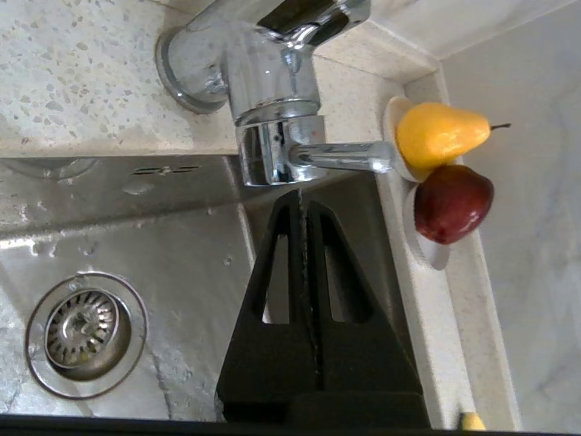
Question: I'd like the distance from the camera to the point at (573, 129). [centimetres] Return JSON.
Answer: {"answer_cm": 45.3}

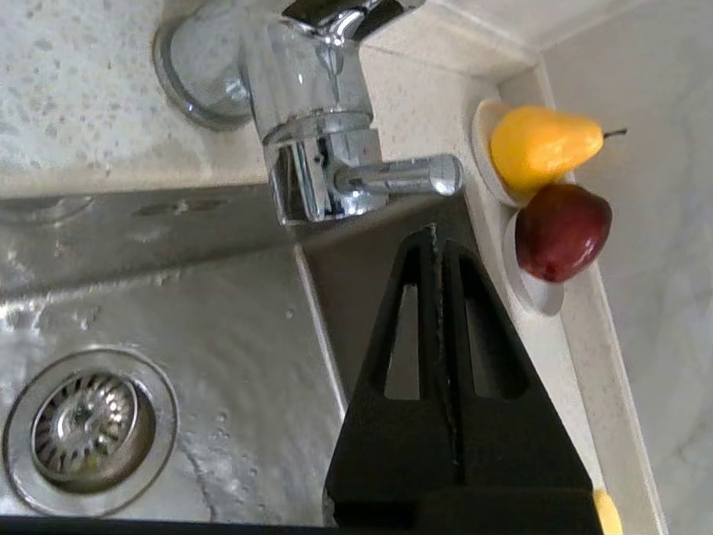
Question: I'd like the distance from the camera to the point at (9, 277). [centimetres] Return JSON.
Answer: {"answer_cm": 33.6}

